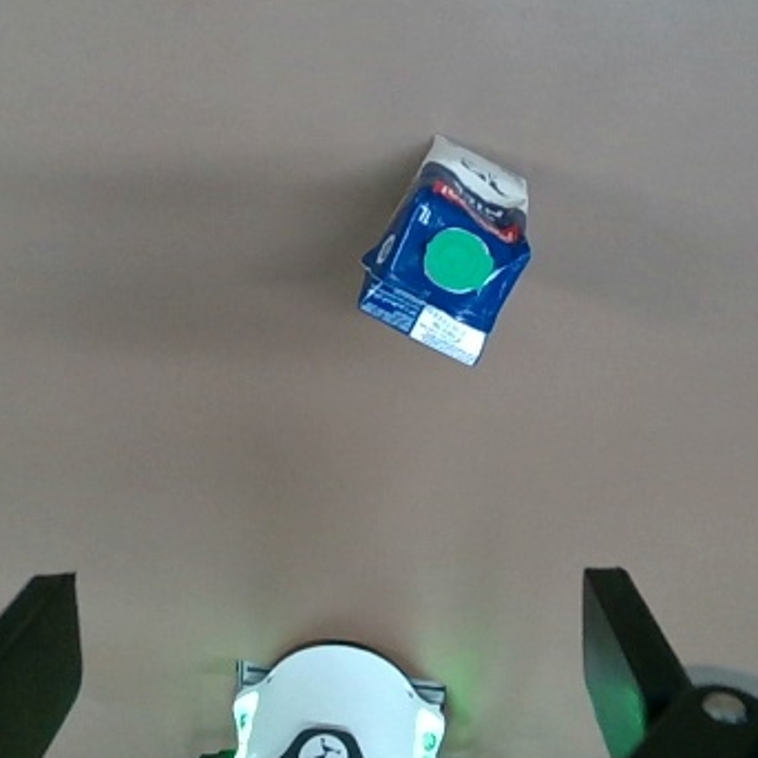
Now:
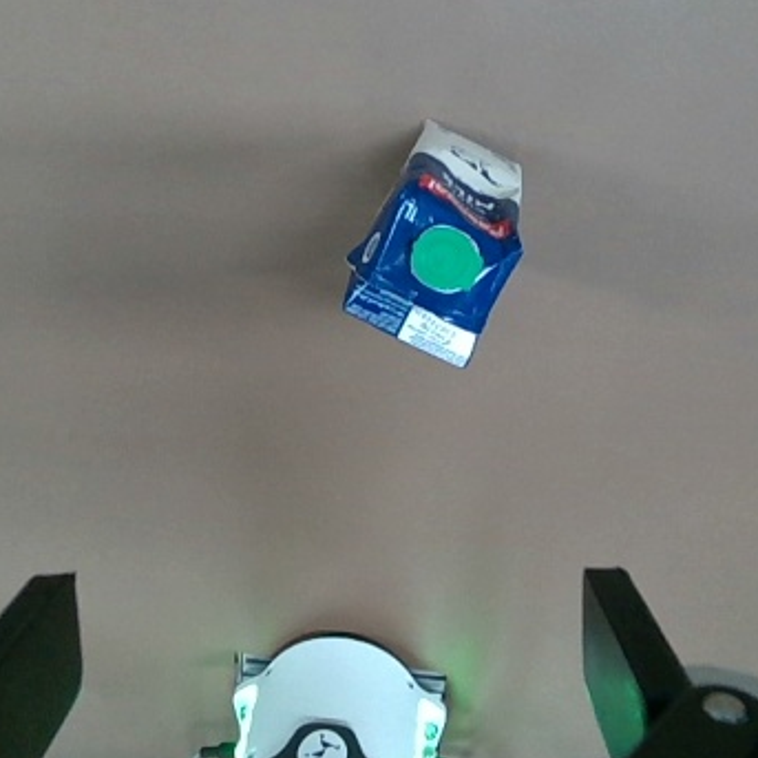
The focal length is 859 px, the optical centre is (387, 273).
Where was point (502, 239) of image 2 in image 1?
[511, 243]
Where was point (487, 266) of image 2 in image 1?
[497, 268]
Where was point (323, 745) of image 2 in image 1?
[324, 750]
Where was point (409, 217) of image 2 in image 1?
[423, 220]
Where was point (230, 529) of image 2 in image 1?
[235, 535]
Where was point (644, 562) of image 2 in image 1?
[644, 566]
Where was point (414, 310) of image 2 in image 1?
[426, 309]
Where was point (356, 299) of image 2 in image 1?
[371, 298]
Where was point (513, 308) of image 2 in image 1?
[518, 317]
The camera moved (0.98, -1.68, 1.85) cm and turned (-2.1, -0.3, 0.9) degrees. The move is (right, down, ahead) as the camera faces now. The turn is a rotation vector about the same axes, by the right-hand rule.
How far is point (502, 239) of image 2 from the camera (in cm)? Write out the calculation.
Match in image 1: (511, 243)
Lens distortion: small
With the camera's turn undone = (511, 243) rotated by (2.1, 0.3, -0.9) degrees = (515, 209)
Disparity in y = 209 − 239 = -30 px
Pixels from centre = 209 − 273 = -64 px
Depth = (focal length × move down − pixels from centre × move ahead) / disparity = (859 × (-1.68) − (-64) × 1.85) / (-30) = (-1443.12 − (-118.4)) / (-30) = -1324.72 / (-30) = 44.2 cm
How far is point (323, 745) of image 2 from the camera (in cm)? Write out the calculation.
Match in image 1: (324, 750)
Lens distortion: small
With the camera's turn undone = (324, 750) rotated by (2.1, 0.3, -0.9) degrees = (337, 710)
Disparity in y = 710 − 745 = -35 px
Pixels from centre = 710 − 273 = 437 px
Depth = (focal length × move down − pixels from centre × move ahead) / disparity = (859 × (-1.68) − 437 × 1.85) / (-35) = (-1443.12 − 808.45) / (-35) = -2251.57 / (-35) = 64.3 cm
